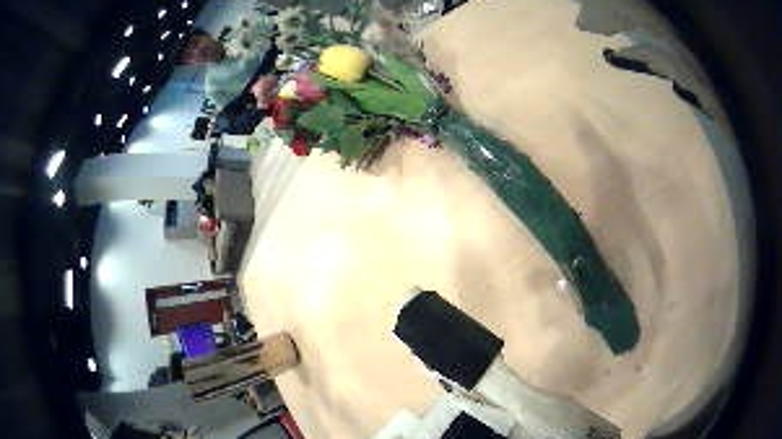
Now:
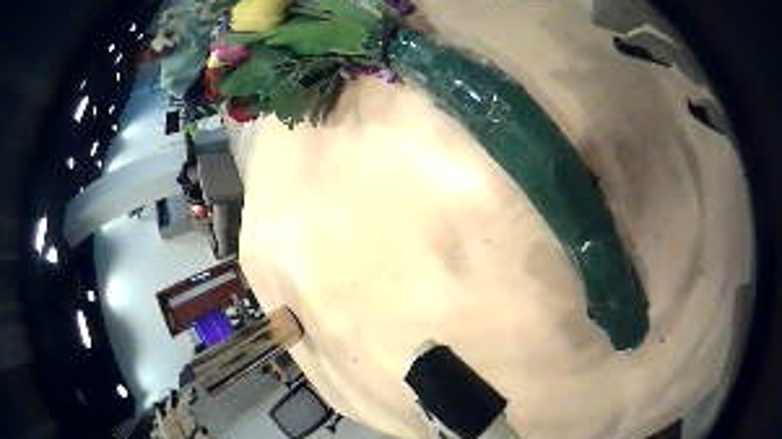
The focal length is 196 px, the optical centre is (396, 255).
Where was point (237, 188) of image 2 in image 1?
[250, 210]
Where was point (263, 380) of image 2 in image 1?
[238, 404]
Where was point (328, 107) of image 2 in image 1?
[373, 157]
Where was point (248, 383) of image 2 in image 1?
[222, 403]
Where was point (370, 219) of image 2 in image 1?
[396, 257]
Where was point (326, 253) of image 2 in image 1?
[345, 283]
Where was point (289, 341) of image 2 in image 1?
[279, 368]
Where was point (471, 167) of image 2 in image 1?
[488, 223]
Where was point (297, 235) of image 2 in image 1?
[318, 263]
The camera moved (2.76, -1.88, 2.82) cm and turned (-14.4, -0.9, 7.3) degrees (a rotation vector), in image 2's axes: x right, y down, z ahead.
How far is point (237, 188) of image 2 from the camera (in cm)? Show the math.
Same point in image 1: (250, 210)
Lens distortion: too large to triangulate
Depth by eye ≈ 203.8 cm
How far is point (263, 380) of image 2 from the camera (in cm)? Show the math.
Same point in image 1: (238, 404)
Lens distortion: too large to triangulate
Depth by eye ≈ 181.3 cm
